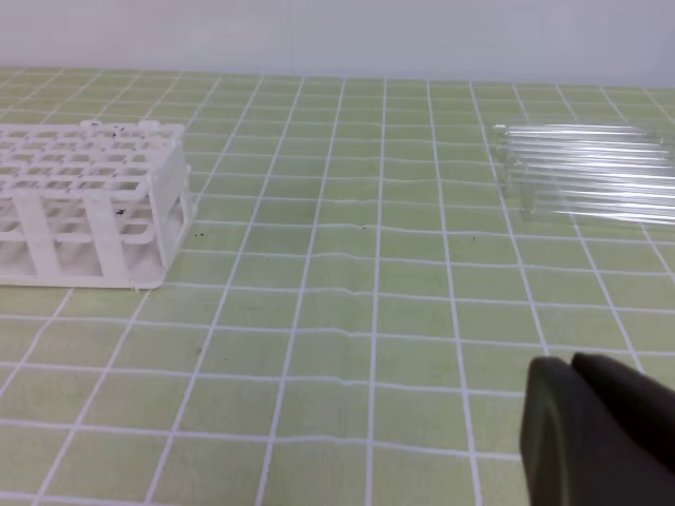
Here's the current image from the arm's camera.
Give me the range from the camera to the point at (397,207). 19.1 inches
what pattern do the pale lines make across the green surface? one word Grid
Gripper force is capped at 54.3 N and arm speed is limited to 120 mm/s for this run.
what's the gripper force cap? 54.3 N
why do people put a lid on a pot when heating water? A lid traps heat and steam, so the water boils faster.
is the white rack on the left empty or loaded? The white rack looks empty.
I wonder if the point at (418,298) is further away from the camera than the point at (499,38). No
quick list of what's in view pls White slotted rack, clear ridged item, green gridded surface, dark gripper part
